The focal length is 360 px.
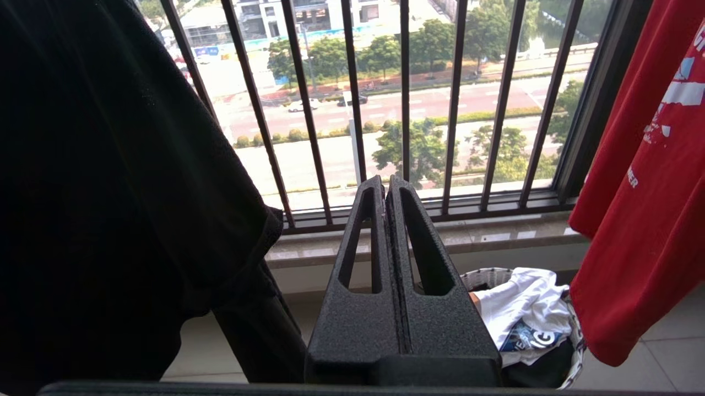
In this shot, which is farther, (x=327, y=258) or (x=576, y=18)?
(x=327, y=258)

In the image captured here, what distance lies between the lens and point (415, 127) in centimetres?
103.8

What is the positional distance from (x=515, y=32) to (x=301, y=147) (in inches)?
25.36

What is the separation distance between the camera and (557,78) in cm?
94.1

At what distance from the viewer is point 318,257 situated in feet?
3.993

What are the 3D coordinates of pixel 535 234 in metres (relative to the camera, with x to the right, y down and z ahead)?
(0.597, 0.107, 1.163)

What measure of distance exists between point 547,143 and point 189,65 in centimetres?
105.2

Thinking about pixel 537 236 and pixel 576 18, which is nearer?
pixel 576 18

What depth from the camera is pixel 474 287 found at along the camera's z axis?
3.354 feet

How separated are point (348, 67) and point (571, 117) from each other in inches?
26.54

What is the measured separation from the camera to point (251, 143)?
108.1cm

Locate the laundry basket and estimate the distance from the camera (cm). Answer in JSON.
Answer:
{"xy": [491, 275], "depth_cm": 102.1}

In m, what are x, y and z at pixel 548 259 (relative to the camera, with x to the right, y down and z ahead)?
(0.683, 0.203, 1.240)

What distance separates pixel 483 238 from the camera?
1178 mm

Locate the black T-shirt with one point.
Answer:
(110,193)

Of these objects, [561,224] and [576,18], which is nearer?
[576,18]

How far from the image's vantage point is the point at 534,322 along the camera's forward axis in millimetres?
893

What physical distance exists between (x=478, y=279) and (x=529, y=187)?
0.369 metres

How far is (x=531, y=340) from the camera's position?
850mm
